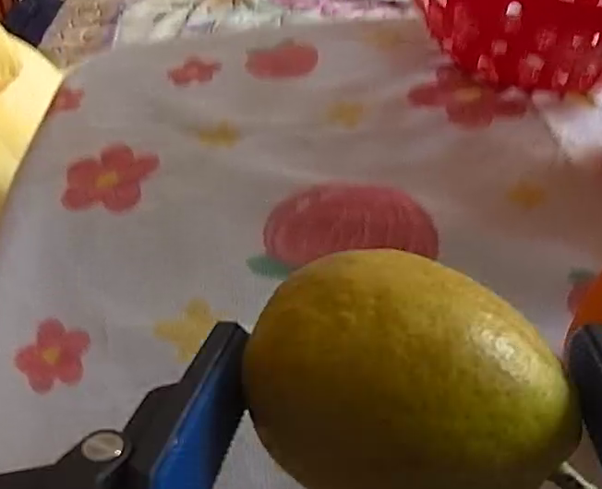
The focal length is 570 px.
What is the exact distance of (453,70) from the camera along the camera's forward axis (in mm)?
340

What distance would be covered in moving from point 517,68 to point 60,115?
28.4cm

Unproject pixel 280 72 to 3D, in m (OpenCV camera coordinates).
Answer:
(-0.015, -0.109, 0.351)

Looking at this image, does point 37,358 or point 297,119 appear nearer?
point 37,358

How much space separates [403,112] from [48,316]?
216 millimetres

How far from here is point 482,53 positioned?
29.3cm

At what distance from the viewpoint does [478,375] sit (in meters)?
0.090

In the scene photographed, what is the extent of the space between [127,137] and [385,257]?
24.6 cm

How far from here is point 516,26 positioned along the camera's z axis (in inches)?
10.03

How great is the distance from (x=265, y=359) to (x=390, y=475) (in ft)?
0.099

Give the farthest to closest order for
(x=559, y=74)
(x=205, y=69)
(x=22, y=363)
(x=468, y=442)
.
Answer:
(x=205, y=69) > (x=559, y=74) > (x=22, y=363) > (x=468, y=442)

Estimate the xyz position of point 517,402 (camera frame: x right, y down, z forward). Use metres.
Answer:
(0.036, 0.028, 0.090)

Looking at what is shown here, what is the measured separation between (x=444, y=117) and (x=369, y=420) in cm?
24.6

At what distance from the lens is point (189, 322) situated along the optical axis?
0.741ft

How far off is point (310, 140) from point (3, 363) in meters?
0.192

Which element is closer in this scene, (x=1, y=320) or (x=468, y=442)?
(x=468, y=442)

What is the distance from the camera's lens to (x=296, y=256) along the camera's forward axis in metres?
0.245

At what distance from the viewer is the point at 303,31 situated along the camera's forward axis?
38.9 cm

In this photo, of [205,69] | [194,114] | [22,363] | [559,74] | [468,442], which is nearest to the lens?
[468,442]

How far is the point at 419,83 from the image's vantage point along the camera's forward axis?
330mm

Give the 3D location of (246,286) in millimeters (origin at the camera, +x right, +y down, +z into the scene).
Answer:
(-23, 18, 236)

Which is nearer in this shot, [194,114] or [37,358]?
[37,358]

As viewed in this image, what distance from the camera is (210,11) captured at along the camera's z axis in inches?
40.45
